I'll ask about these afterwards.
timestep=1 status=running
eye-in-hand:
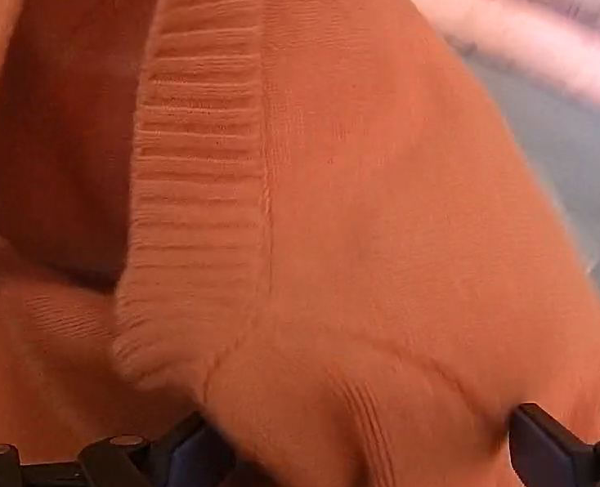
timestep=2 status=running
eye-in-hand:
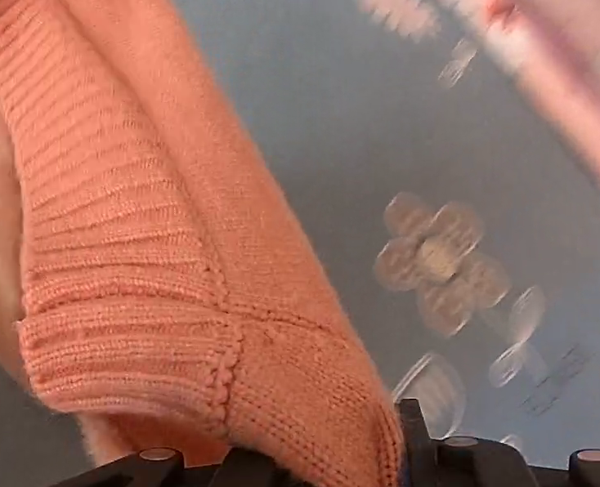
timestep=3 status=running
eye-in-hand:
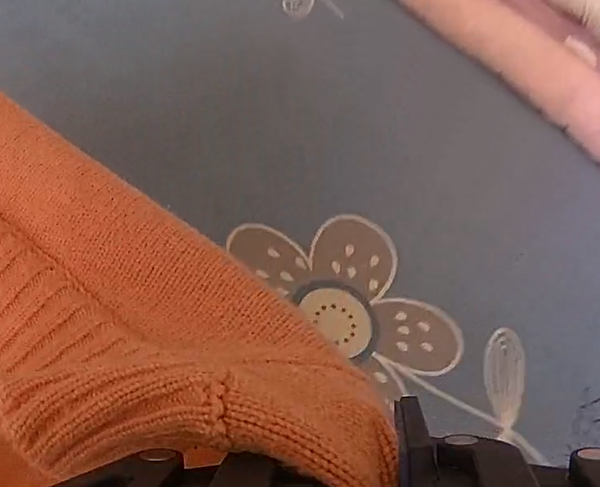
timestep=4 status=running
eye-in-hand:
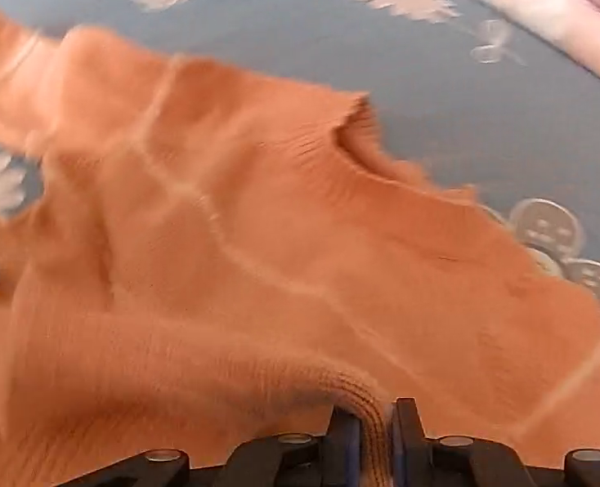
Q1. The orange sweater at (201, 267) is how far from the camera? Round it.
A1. 38 cm

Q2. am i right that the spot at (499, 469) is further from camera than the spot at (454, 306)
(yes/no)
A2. No

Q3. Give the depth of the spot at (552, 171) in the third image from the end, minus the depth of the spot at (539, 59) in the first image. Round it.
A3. 16 cm

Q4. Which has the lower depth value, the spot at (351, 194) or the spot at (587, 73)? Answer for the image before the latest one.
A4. The spot at (351, 194)

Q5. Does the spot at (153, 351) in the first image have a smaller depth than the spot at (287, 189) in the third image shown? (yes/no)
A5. Yes

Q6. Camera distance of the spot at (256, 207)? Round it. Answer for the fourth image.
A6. 42 cm

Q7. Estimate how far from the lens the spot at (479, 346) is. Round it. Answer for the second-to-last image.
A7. 43 cm

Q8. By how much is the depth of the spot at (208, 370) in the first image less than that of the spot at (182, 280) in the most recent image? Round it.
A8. 26 cm

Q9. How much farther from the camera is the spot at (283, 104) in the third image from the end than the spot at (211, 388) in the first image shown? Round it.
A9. 64 cm

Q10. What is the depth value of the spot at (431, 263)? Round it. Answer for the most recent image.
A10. 40 cm

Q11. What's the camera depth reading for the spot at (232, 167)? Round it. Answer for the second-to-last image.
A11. 43 cm

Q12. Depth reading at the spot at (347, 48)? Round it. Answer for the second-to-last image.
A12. 56 cm

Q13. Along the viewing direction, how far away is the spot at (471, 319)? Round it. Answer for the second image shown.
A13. 69 cm

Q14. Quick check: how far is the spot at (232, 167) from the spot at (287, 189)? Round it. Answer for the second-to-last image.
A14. 4 cm

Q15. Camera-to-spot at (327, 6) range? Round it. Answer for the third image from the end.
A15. 88 cm

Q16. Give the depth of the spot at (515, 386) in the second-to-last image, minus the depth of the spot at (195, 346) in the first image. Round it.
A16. 31 cm

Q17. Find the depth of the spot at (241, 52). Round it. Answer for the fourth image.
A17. 61 cm

